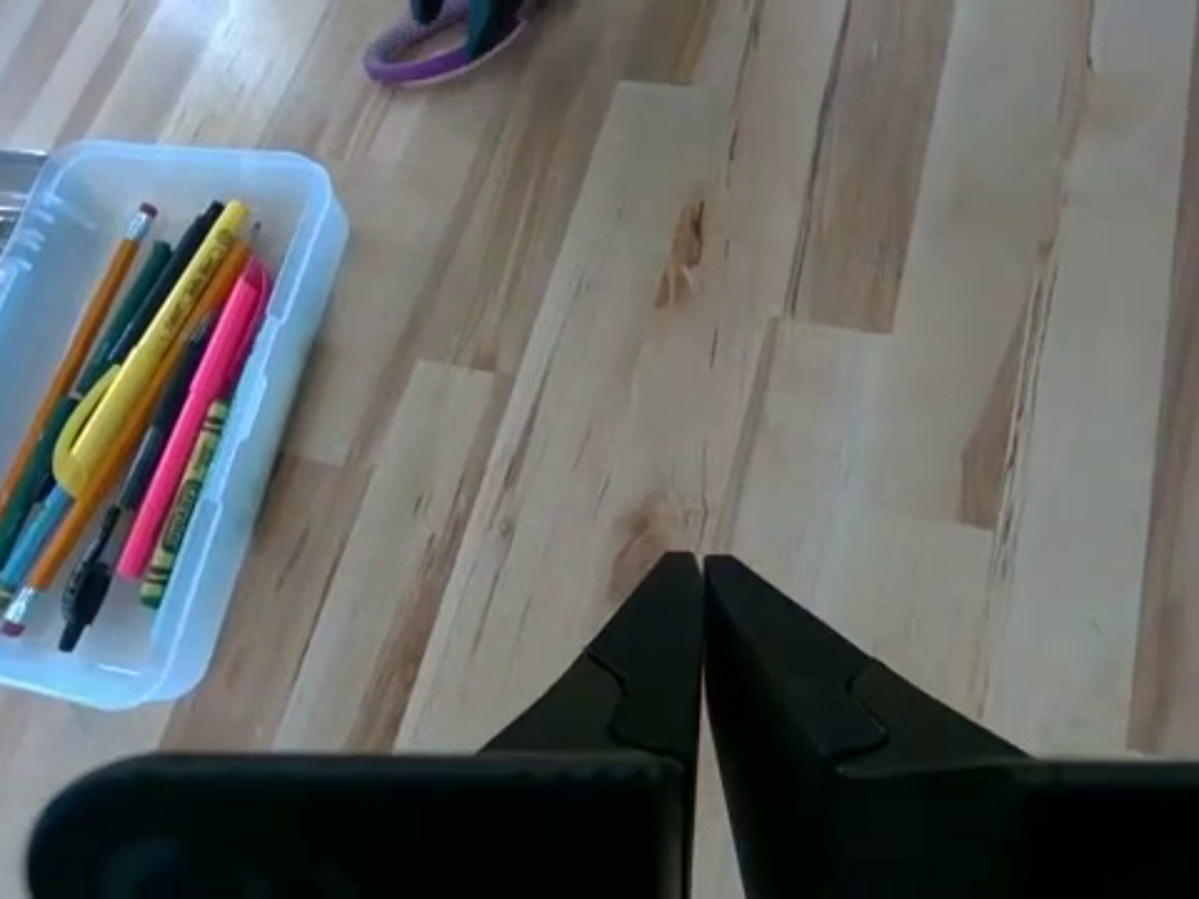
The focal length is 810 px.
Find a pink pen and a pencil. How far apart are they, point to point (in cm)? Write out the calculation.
Pink pen: at (238, 323), depth ≈ 32.8 cm
Pencil: at (126, 248), depth ≈ 35.3 cm
Difference across the image ≈ 7.3 cm
Depth difference = 35.3 - 32.8 = 2.5 cm
Straight-line distance = √(difference across the image² + depth difference²) = √(7.3² + 2.5²) = 7.7 cm
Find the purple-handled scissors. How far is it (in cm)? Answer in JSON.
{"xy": [488, 41], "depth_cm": 36.2}
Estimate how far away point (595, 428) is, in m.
0.298
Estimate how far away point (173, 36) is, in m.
0.412
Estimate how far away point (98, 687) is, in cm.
27.9
